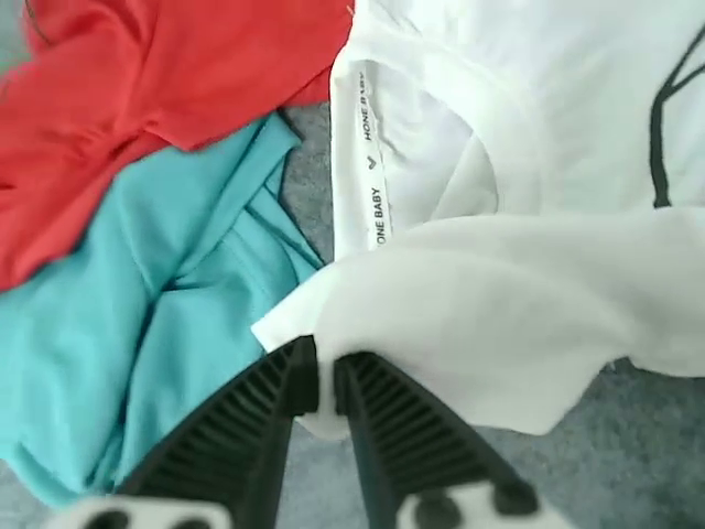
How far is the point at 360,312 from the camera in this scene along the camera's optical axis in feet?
0.427

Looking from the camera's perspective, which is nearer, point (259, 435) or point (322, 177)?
point (259, 435)

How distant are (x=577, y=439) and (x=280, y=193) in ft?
0.524

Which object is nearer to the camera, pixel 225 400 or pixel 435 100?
pixel 225 400

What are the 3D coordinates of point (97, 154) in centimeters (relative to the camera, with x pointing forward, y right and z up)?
(22.7, -11.5, 5.1)

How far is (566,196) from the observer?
0.196 metres

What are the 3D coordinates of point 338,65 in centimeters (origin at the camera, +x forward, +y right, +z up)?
(21.2, -0.5, 8.6)

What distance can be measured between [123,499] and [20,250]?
19.2 cm

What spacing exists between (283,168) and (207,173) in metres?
0.035

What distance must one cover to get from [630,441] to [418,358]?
0.104 meters

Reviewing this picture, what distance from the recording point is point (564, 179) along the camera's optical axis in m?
0.197

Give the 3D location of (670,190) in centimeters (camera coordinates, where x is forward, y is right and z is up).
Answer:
(18.6, 11.9, 2.8)

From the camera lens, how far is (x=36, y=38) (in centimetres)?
24.3

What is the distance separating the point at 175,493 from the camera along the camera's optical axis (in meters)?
0.080

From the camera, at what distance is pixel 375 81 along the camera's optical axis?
0.216 m

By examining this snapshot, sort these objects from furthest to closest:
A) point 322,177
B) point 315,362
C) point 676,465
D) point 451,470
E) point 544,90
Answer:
point 322,177, point 544,90, point 676,465, point 315,362, point 451,470

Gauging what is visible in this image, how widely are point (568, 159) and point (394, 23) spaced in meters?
0.093

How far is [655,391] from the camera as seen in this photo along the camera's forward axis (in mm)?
182

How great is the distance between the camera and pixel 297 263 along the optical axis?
213mm

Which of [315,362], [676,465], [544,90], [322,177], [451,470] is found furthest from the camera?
[322,177]

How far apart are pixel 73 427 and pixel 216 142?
127 mm

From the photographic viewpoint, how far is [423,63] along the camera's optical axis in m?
0.213
